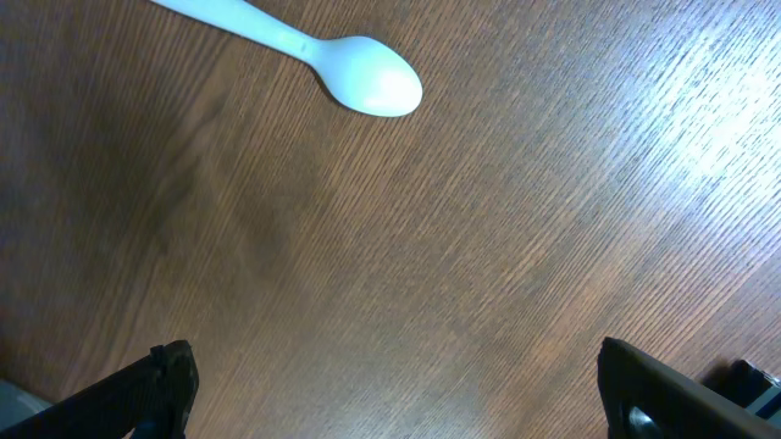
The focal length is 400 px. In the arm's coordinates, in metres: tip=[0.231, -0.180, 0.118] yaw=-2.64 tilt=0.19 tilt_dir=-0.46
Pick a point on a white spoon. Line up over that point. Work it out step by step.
White spoon: at (370, 78)
Where the gripper would land: (414, 219)
Offset right in the image ≈ -0.021 m
Offset up in the image ≈ 0.073 m
Image right, in the arm's axes = (cos(yaw), sin(yaw)) = (cos(-2.64), sin(-2.64)) = (-0.877, -0.481)
Image up, in the arm's axes = (-sin(yaw), cos(yaw)) = (0.481, -0.877)
Move = offset right × image right + offset up × image up = -0.021 × (-0.877, -0.481) + 0.073 × (0.481, -0.877) = (0.054, -0.054) m
New position = tip + move = (0.231, -0.180) + (0.054, -0.054) = (0.285, -0.234) m
Distance to move = √(0.054² + (-0.054)²) = 0.076 m
Lined up before moving (within 0.02 m)? 0.076 ≥ 0.02, so no
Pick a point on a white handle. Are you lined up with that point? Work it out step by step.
White handle: at (266, 26)
Where the gripper would land: (414, 219)
Offset right in the image ≈ -0.074 m
Offset up in the image ≈ 0.099 m
Image right, in the arm's axes = (cos(yaw), sin(yaw)) = (cos(-2.64), sin(-2.64)) = (-0.877, -0.481)
Image up, in the arm's axes = (-sin(yaw), cos(yaw)) = (0.481, -0.877)
Move = offset right × image right + offset up × image up = -0.074 × (-0.877, -0.481) + 0.099 × (0.481, -0.877) = (0.113, -0.051) m
New position = tip + move = (0.231, -0.180) + (0.113, -0.051) = (0.344, -0.231) m
Distance to move = √(0.113² + (-0.051)²) = 0.124 m
Lined up (within 0.02 m)? 0.124 ≥ 0.02, so no
